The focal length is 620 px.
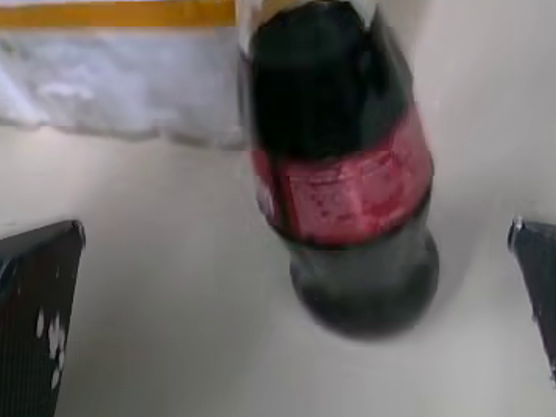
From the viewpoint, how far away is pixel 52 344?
7.8 centimetres

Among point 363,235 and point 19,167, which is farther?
point 19,167

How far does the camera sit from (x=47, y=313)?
77 millimetres

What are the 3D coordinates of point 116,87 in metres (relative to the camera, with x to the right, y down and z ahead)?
(-0.081, -0.061, 0.300)

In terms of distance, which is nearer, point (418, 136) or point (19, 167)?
point (418, 136)

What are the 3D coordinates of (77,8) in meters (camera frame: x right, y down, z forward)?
(-0.086, -0.087, 0.256)

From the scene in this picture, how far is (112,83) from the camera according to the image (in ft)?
0.98

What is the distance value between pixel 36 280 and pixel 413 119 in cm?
12.3

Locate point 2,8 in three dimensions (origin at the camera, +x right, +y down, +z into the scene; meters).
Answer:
(-0.126, -0.092, 0.268)

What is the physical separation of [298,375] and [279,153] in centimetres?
10.8

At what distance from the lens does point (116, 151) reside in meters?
0.33

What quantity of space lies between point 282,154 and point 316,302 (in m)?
0.09

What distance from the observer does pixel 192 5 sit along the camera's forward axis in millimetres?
235

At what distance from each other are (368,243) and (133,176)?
16.8cm

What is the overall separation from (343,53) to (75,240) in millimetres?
88

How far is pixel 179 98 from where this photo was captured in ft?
0.96

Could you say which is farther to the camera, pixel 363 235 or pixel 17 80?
pixel 17 80

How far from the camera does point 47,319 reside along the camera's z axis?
0.08 meters

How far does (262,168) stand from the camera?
179mm

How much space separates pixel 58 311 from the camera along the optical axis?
8.1cm

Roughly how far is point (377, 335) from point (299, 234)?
73 mm
